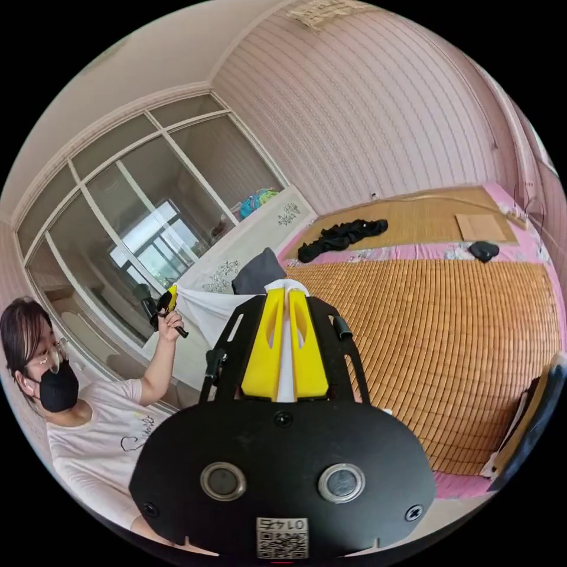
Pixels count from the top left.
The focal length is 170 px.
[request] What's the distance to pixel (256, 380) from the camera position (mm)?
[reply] 61 millimetres from the camera.
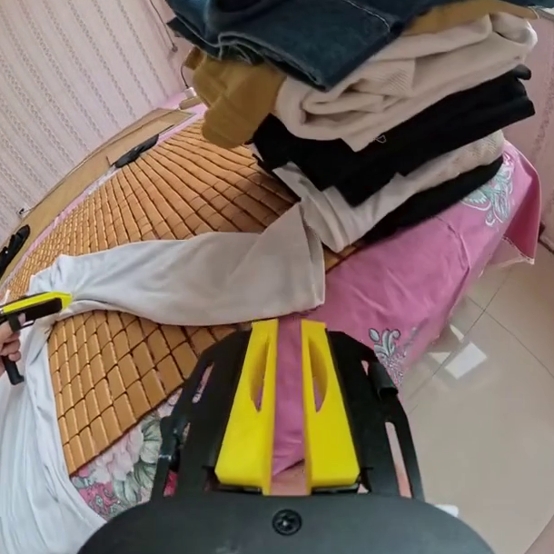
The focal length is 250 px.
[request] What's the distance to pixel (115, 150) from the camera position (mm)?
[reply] 907 millimetres from the camera.
